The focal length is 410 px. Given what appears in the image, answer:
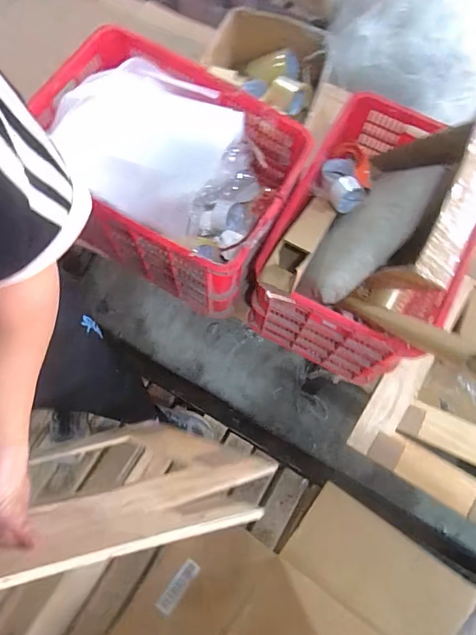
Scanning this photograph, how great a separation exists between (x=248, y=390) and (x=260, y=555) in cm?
85.2

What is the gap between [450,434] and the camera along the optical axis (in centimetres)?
113.7

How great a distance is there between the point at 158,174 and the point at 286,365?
125.1cm

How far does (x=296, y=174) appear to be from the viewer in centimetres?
88.6

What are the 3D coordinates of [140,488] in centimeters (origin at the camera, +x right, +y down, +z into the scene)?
(-14.9, 26.2, 62.8)

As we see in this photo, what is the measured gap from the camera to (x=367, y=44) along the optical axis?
1.846 metres

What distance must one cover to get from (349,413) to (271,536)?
0.764 m

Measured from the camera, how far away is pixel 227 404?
1994mm

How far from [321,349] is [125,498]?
0.672m

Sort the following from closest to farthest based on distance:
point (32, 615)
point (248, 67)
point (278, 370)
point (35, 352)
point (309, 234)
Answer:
point (35, 352)
point (309, 234)
point (32, 615)
point (248, 67)
point (278, 370)

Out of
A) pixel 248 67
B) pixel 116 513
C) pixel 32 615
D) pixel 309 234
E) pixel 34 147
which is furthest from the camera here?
pixel 248 67

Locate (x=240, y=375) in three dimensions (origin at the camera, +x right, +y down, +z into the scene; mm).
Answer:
(13, 283, 2010)

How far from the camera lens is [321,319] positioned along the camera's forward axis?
929 mm

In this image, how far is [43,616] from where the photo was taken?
1169 millimetres

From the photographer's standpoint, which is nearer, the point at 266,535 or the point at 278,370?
the point at 266,535

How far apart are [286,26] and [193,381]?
1.477 m

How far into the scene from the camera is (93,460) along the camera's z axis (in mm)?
1275

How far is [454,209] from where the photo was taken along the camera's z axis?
2.817 ft

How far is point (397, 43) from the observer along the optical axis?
5.884ft

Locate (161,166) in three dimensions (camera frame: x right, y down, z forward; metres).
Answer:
(-0.176, -0.351, 0.960)

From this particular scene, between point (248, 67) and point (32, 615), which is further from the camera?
point (248, 67)

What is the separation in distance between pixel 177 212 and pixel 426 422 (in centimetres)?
89.2

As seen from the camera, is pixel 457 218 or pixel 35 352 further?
pixel 457 218
